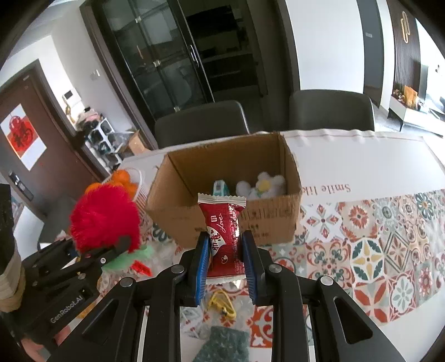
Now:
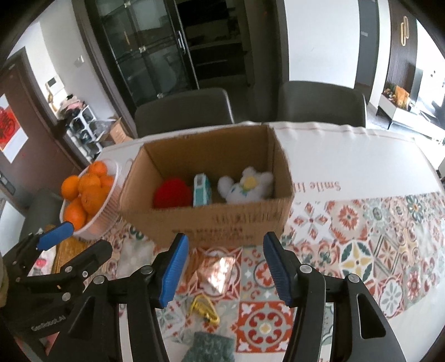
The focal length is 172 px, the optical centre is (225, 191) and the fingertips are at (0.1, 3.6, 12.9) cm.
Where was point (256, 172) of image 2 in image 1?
[269, 176]
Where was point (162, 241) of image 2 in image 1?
[184, 242]
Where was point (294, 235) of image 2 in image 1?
[306, 235]
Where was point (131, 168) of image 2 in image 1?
[156, 175]
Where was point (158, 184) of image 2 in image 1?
[181, 190]
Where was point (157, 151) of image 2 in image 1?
[180, 160]
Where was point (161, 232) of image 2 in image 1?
[185, 231]
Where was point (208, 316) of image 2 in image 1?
[226, 310]
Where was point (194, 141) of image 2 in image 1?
[214, 150]
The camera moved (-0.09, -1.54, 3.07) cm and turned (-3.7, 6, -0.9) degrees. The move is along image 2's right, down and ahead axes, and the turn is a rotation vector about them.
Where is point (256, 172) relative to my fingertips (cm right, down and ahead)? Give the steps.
In image 1: (269, 176)
Lens distortion: small
Corrected for the turn = (269, 176) rotated by (3.7, -6, 0.9) degrees = (251, 166)
Parallax in y = 166 - 172 = -6 px, too small to triangulate
Estimated depth ≈ 30.9 cm
Right of the camera = (x - centre x) × depth / focal length = (256 - 225) × 30.9 / 172 = 5.6 cm
Down from the camera = (y - centre y) × depth / focal length = (172 - 191) × 30.9 / 172 = -3.4 cm
From the fingertips = (right, down, depth) - fingertips = (5.6, -3.4, 30.9) - (0.1, 3.6, 12.9) = (5.5, -7.0, 18.0) cm
Between the fingers? no
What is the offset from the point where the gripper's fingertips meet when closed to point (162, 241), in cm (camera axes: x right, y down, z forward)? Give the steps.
In image 1: (184, 242)
Lens distortion: too large to triangulate
Estimated depth ≈ 28.7 cm
Right of the camera ≈ -11.2 cm
Down from the camera ≈ 9.0 cm
From the fingertips = (right, down, depth) - fingertips = (-11.2, 9.0, 28.7) - (0.1, 3.6, 12.9) = (-11.3, 5.4, 15.8) cm
Between the fingers? no
